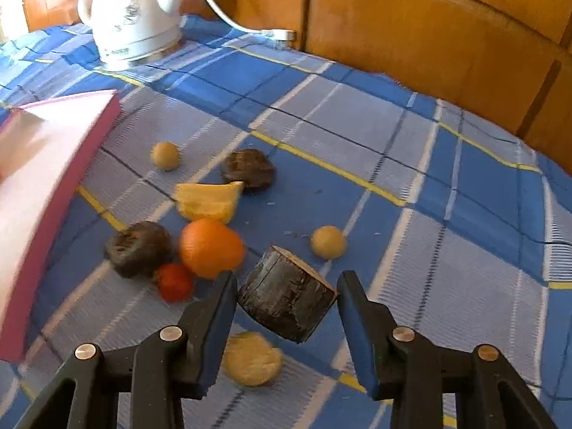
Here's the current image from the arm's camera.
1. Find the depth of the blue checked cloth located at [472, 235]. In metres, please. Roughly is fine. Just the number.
0.23
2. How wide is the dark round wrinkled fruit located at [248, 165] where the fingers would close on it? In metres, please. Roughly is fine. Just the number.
0.04
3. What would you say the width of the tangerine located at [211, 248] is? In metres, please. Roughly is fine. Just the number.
0.04
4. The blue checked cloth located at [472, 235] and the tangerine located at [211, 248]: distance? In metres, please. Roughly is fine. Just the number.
0.22
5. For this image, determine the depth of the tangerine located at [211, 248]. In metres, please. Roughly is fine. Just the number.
0.17
